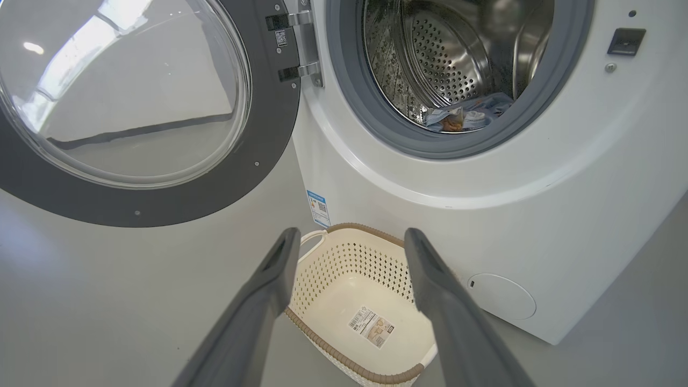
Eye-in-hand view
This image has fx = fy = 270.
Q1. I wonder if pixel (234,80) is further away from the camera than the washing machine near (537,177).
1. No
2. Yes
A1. 2

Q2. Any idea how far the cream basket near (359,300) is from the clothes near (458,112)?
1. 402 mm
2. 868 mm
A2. 1

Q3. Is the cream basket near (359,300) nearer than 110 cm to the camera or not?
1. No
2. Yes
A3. 2

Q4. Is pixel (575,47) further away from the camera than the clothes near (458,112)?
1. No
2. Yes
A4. 1

